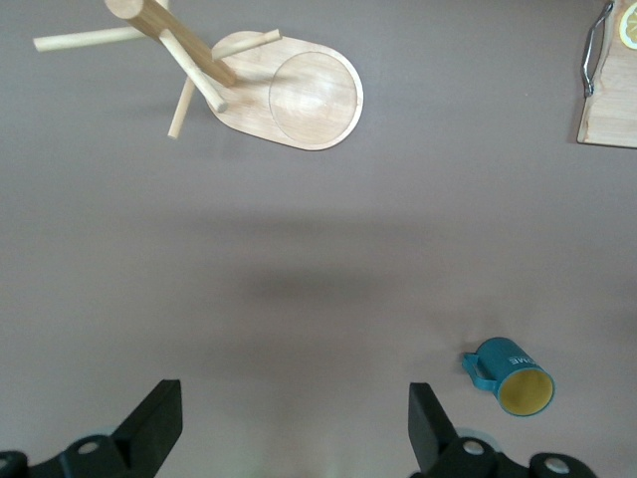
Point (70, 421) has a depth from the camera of 64.7 cm.
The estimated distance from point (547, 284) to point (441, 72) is 35.8 cm.
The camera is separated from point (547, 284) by 59.4 cm.
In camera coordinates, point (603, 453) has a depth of 67.7 cm.
